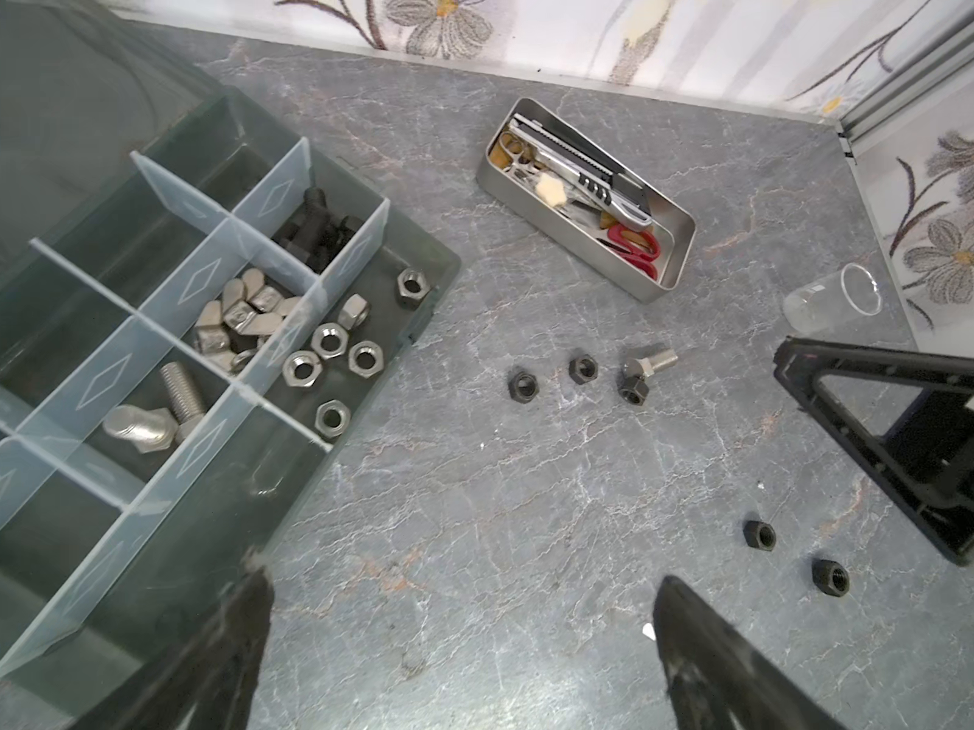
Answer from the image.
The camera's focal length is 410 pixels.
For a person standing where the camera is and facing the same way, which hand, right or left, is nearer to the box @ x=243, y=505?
left

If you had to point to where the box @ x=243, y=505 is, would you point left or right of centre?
left

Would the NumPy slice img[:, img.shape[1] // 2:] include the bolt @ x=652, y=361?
yes

